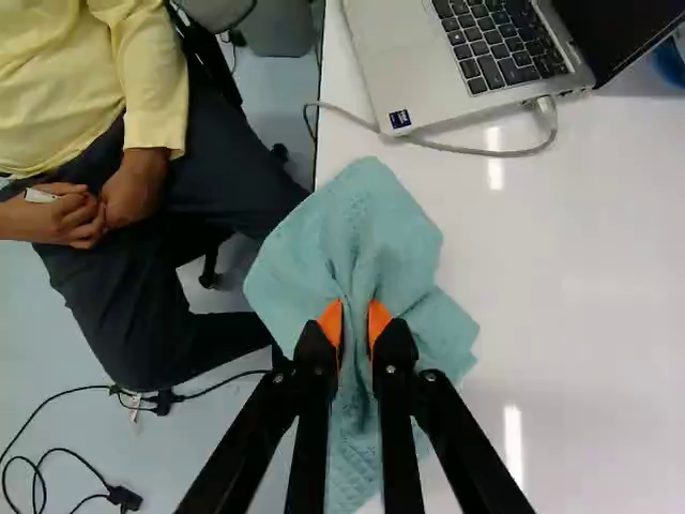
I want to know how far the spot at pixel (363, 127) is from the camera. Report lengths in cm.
26.0cm.
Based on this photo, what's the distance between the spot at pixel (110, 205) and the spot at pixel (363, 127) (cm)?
44.2cm.
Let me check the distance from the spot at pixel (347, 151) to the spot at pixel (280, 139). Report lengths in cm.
106.0cm.
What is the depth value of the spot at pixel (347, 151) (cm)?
25.6cm.
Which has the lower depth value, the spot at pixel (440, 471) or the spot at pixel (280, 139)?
The spot at pixel (440, 471).
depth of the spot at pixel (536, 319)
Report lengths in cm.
21.6cm.
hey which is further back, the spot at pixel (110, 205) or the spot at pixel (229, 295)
The spot at pixel (229, 295).
